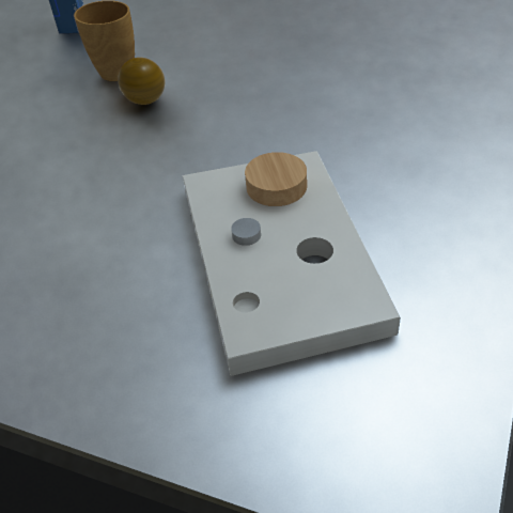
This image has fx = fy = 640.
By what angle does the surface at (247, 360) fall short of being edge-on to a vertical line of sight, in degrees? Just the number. 1
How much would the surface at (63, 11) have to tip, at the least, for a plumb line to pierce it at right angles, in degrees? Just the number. 90
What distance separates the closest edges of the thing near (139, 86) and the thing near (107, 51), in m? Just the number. 0.020
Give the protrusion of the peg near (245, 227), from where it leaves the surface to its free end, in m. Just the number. 0.007
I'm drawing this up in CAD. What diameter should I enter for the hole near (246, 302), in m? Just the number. 0.016
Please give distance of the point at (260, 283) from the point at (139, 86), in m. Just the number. 0.245
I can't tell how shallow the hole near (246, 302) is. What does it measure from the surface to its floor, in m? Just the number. 0.006
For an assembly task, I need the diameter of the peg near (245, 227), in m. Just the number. 0.019
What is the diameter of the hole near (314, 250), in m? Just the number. 0.024
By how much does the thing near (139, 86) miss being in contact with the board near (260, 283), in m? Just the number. 0.118
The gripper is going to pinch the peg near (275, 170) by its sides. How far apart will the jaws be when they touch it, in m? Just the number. 0.044
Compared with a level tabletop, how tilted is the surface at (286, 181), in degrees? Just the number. 0
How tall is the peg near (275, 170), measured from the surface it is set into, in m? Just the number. 0.014
